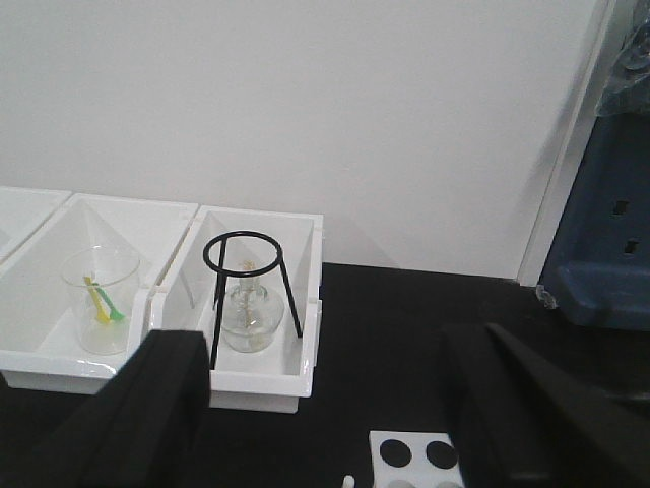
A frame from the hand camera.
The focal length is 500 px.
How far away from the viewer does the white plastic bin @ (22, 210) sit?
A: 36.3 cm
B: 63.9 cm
B
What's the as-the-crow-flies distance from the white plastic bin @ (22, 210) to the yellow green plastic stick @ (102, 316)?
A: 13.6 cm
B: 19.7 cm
B
